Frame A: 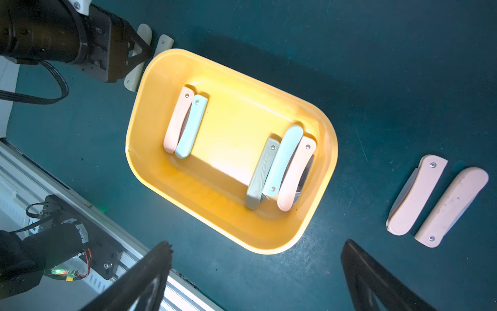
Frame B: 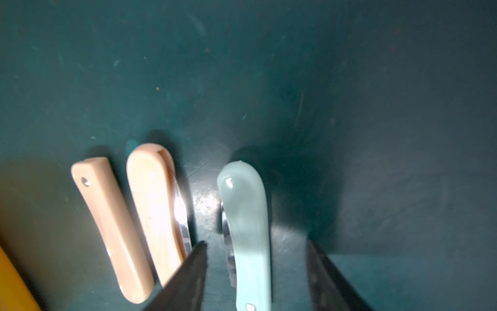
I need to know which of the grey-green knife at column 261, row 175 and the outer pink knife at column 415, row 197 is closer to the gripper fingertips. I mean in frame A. The grey-green knife.
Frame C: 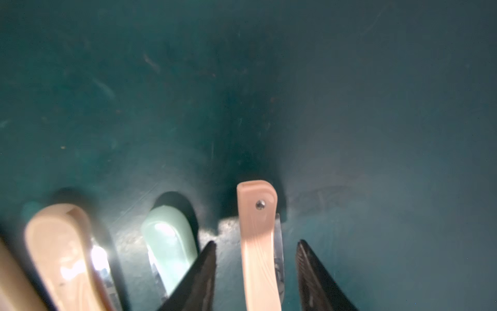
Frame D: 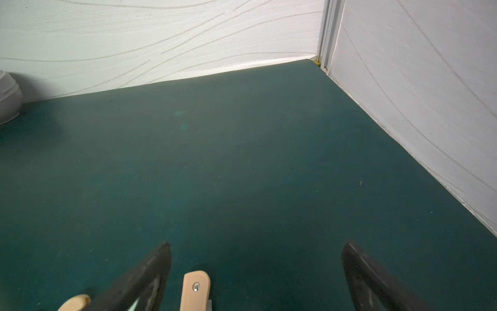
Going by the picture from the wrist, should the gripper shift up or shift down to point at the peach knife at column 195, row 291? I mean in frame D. Down.
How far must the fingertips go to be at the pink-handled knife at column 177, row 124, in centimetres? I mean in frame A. ~22.8 cm.
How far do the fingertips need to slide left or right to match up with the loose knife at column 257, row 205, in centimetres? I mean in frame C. 0.3 cm right.
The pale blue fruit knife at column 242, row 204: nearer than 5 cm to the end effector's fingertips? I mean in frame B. Yes.
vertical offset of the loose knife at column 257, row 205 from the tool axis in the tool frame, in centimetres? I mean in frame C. 2.5 cm up.
